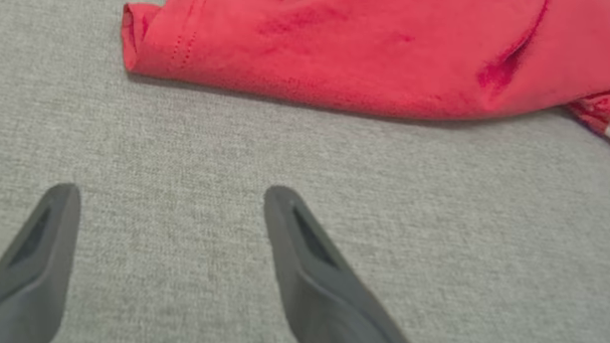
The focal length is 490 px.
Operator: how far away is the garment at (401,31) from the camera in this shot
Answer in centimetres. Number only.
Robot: 23.7
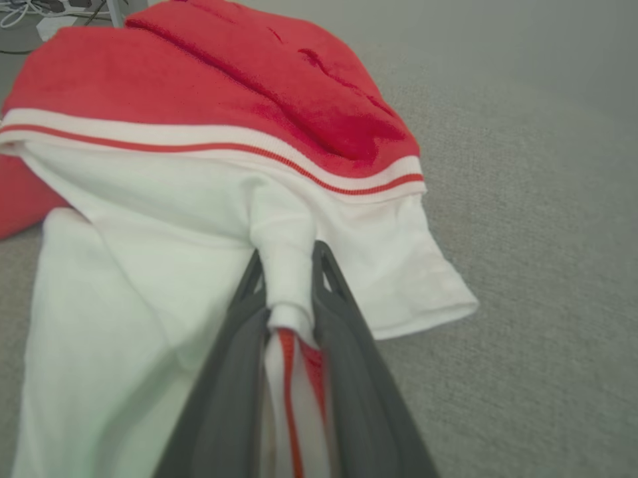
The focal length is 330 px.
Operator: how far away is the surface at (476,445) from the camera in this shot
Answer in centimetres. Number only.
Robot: 12.0
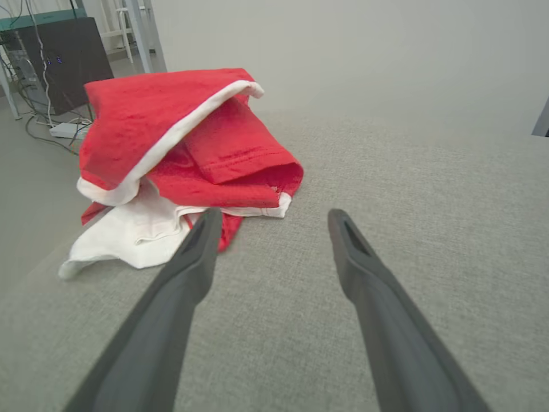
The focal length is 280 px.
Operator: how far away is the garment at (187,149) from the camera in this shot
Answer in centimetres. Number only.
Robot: 24.3
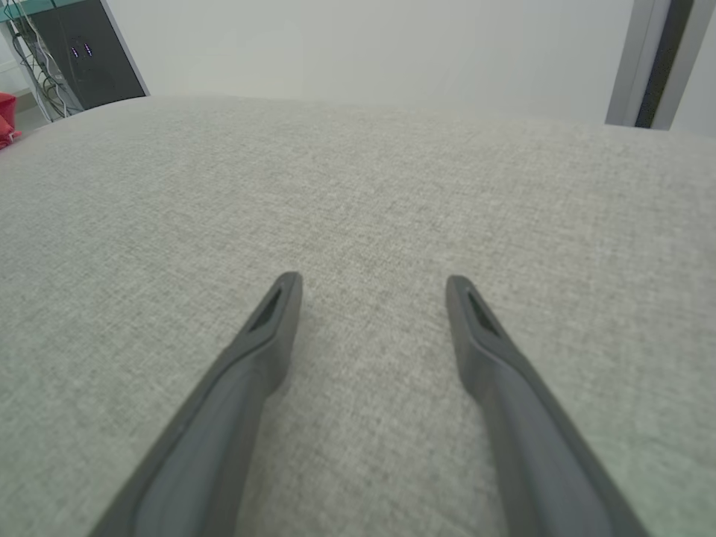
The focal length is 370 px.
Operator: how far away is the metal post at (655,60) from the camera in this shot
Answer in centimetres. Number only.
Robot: 38.0
